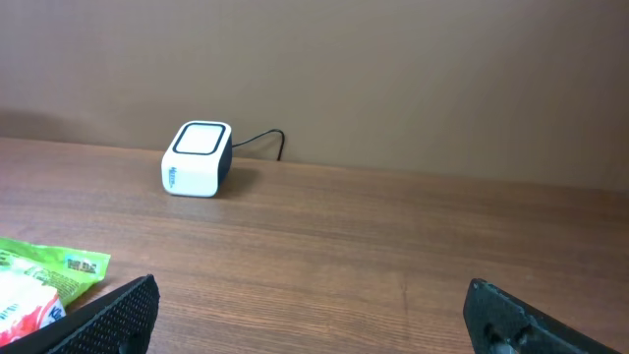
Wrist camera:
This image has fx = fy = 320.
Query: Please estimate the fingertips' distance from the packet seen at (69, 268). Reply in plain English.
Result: From the end effector fingertips to the packet seen at (69, 268) it is 13.5 in.
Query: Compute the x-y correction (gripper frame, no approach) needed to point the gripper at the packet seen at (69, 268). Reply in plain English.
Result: In the gripper's frame, pointing the fingers straight at the packet seen at (69, 268) calls for a shift of 9.8 in to the left and 5.9 in down.
